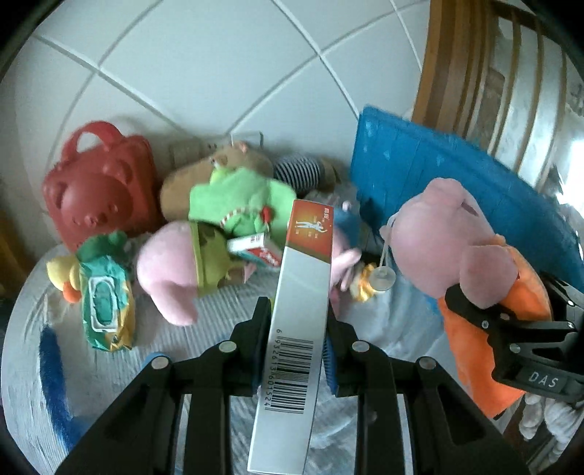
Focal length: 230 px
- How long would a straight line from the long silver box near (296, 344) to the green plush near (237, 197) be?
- Approx. 28.5 cm
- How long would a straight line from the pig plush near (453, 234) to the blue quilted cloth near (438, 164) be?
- Approx. 24.6 cm
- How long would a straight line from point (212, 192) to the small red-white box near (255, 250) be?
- Approx. 11.2 cm
